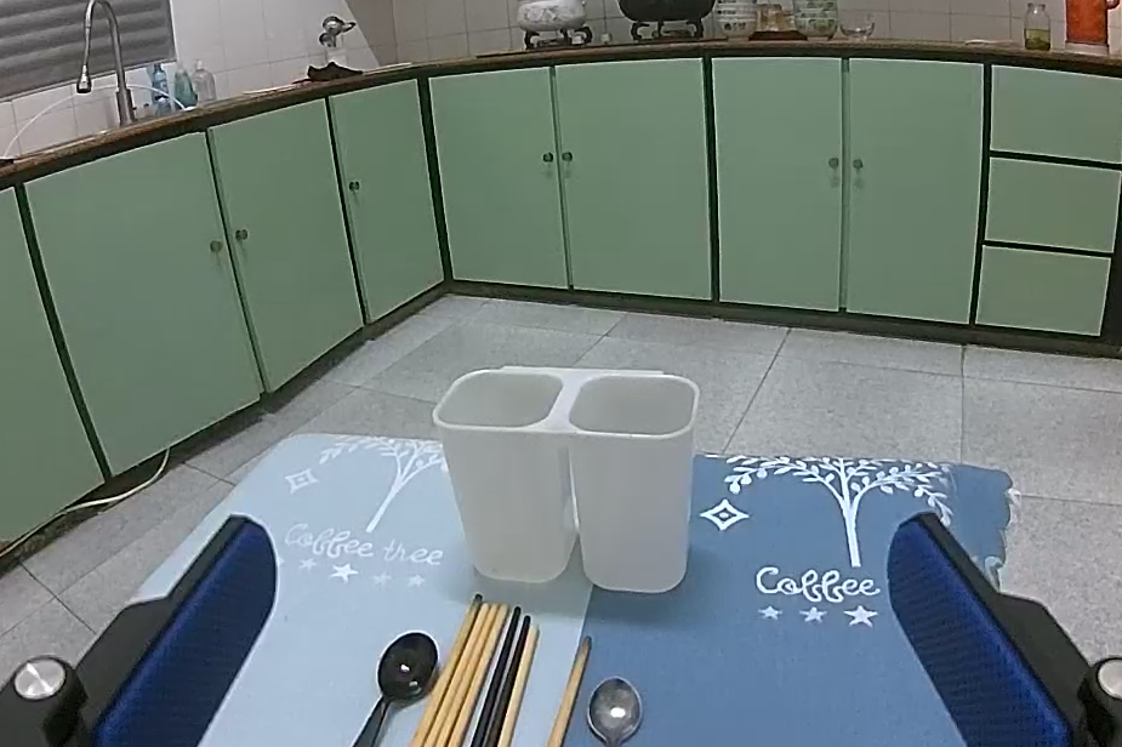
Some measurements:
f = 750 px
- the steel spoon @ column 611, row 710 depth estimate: 0.36 meters
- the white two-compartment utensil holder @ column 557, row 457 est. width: 0.14 meters
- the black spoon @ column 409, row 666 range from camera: 0.38 meters
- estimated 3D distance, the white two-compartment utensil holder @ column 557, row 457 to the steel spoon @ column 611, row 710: 0.15 meters
